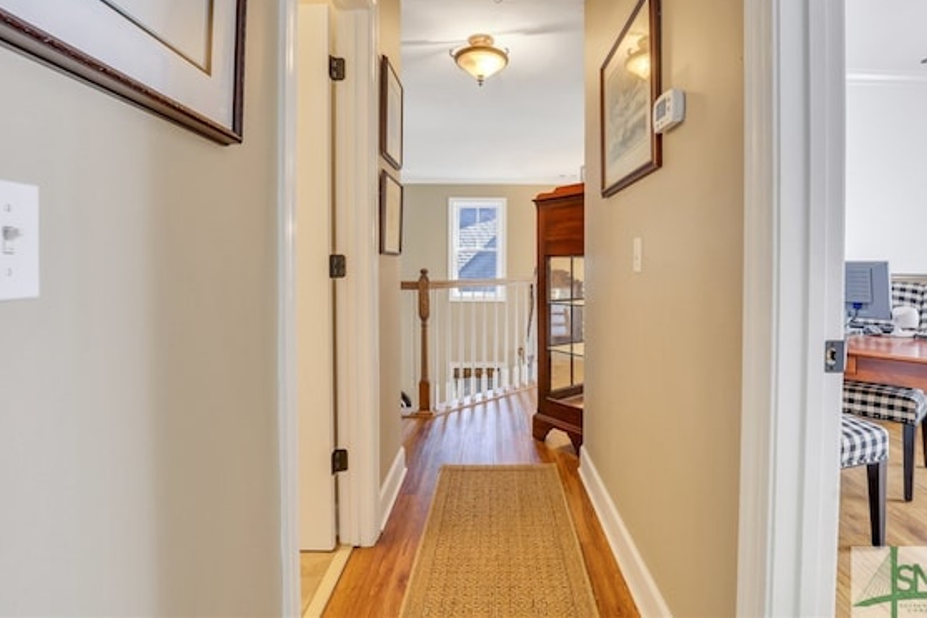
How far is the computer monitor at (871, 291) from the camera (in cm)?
253.9
